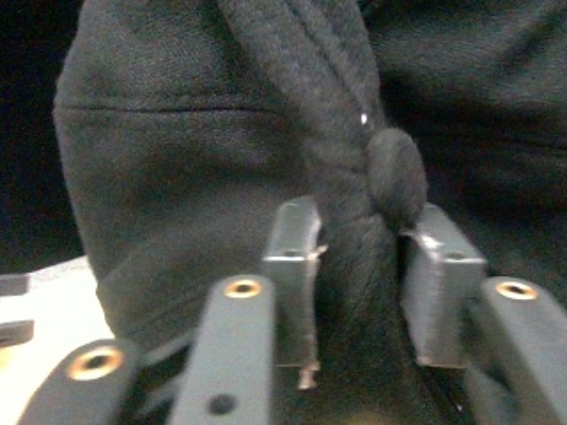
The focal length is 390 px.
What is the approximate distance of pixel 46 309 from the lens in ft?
1.775

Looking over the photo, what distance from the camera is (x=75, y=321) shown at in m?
0.523

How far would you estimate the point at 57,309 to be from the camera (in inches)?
21.31

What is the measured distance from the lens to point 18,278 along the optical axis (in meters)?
0.484

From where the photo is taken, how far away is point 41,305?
548 mm

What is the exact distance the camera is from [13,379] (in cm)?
44.5
